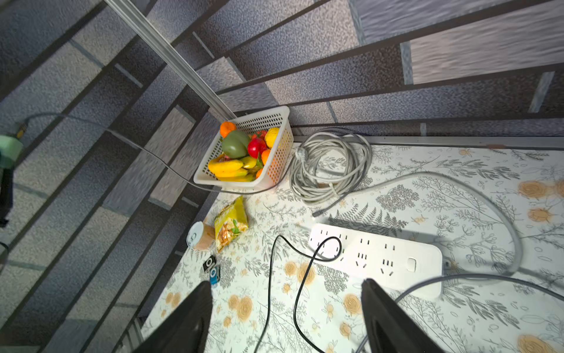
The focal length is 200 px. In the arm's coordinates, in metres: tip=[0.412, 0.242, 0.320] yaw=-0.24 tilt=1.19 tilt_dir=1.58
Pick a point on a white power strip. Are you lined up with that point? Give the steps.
White power strip: at (375, 256)
Spot straight below the gripper: (391, 326)
Gap right in the picture ≈ 0.006 m (measured parallel to the ground, though from here the point appears left of the landing spot)
Gap up in the picture ≈ 0.092 m
Picture right, in the arm's axes = (cos(yaw), sin(yaw)) = (cos(-0.24), sin(-0.24)) = (0.971, -0.238)
Picture up, in the arm's axes = (-sin(yaw), cos(yaw)) = (0.238, 0.971)
Move = gap right * picture right + gap up * picture up = 0.006 * (0.971, -0.238) + 0.092 * (0.238, 0.971) = (0.028, 0.088) m
Goal = tip + move = (0.412, 0.242) + (0.028, 0.088) = (0.440, 0.330) m
Length of the move = sqrt(0.028^2 + 0.088^2) = 0.092 m
Lined up (within 0.02 m)? 0.092 >= 0.02, so no
